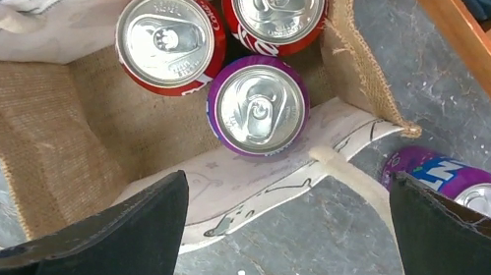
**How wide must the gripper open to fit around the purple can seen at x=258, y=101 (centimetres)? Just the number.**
6

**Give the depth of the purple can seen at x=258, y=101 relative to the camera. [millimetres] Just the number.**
229

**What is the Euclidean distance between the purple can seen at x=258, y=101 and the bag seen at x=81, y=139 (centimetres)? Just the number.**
12

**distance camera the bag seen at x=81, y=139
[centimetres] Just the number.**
25

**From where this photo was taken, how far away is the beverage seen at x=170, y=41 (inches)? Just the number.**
8

